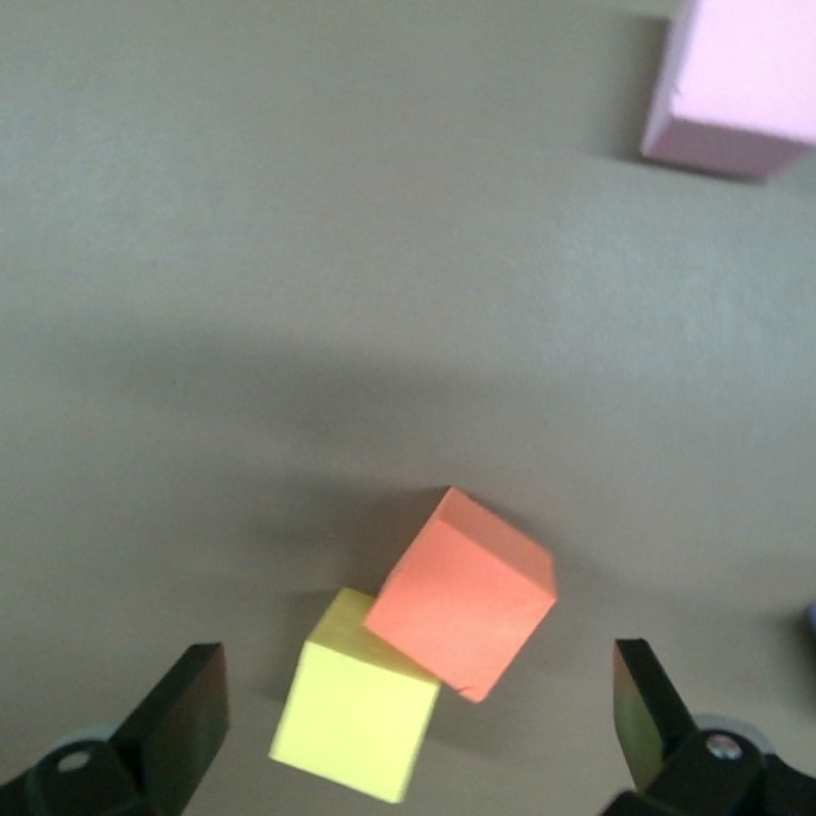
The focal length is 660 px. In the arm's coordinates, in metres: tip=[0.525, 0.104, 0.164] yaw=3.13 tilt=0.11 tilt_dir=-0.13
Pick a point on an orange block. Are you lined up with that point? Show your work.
Orange block: at (463, 592)
Where the gripper would land: (467, 519)
Offset right in the image ≈ -0.002 m
Offset up in the image ≈ -0.028 m
Image right, in the arm's axes = (cos(yaw), sin(yaw)) = (cos(3.13), sin(3.13)) = (-1.000, 0.012)
Image up, in the arm's axes = (-sin(yaw), cos(yaw)) = (-0.012, -1.000)
Move = offset right · image right + offset up · image up = -0.002 · (-1.000, 0.012) + (-0.028) · (-0.012, -1.000) = (0.002, 0.028) m
Goal = tip + move = (0.525, 0.104) + (0.002, 0.028) = (0.527, 0.132) m
Distance to move = √(0.002² + 0.028²) = 0.028 m
Lined up (within 0.02 m)? 0.028 ≥ 0.02, so no
